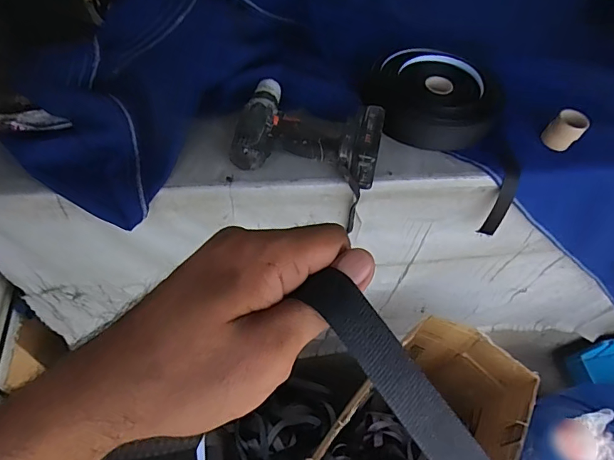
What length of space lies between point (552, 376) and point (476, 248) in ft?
2.997

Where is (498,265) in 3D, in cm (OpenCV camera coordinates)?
(41.5, 7.8, 94.6)

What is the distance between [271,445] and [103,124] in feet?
3.139

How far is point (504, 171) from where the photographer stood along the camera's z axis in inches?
26.71

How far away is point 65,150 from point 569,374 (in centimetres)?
158.7

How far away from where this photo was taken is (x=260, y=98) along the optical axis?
664mm

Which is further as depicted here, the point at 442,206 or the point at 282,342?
the point at 442,206

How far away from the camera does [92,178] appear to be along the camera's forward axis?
59.4cm

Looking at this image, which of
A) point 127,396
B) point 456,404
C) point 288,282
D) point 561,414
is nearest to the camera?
point 127,396

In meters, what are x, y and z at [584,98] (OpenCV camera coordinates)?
(0.461, -0.218, 0.728)

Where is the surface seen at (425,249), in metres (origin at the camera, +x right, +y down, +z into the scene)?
(0.225, 0.037, 0.830)

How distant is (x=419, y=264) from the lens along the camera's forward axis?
0.876m

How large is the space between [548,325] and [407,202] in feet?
2.877

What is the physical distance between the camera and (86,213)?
2.016 feet

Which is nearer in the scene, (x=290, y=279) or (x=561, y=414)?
(x=290, y=279)

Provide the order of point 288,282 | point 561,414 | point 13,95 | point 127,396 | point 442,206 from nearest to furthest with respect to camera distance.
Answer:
point 127,396, point 288,282, point 13,95, point 442,206, point 561,414

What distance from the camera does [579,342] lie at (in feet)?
4.642

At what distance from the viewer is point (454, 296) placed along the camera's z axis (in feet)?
3.493

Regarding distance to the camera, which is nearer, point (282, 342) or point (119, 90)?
point (282, 342)

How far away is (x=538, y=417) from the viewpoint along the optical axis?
102.9 centimetres

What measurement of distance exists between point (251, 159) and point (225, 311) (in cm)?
45.7

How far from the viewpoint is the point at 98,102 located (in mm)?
607

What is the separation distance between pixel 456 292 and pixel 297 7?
0.711 meters
